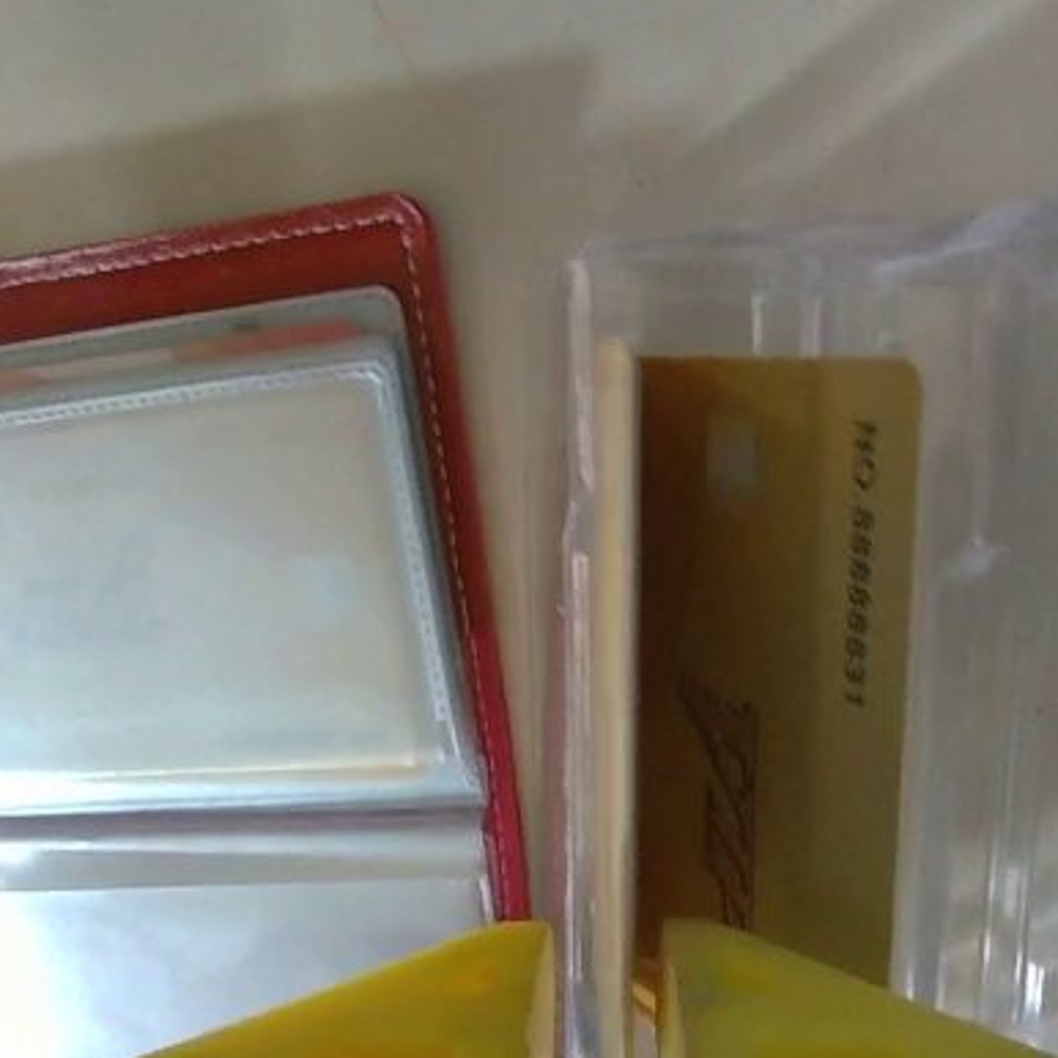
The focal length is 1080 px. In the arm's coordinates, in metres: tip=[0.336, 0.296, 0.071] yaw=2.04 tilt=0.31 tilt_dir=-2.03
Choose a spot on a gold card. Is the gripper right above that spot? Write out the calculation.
Gold card: pixel (777, 645)
Where the gripper would land: (682, 754)
Error right in the image ≈ 0.013 m
Error up in the image ≈ 0.026 m
Image right, in the arm's axes = (cos(yaw), sin(yaw)) = (cos(2.04), sin(2.04)) = (-0.452, 0.892)
Image up, in the arm's axes = (-sin(yaw), cos(yaw)) = (-0.892, -0.452)
Move = error right · image right + error up · image up = 0.013 · (-0.452, 0.892) + 0.026 · (-0.892, -0.452) = (-0.029, 0.000) m
Target = tip + move = (0.336, 0.296) + (-0.029, 0.000) = (0.307, 0.296) m
Distance to move = √((-0.029)² + 0.000²) = 0.029 m
Lined up (within 0.02 m)? 0.029 ≥ 0.02, so no
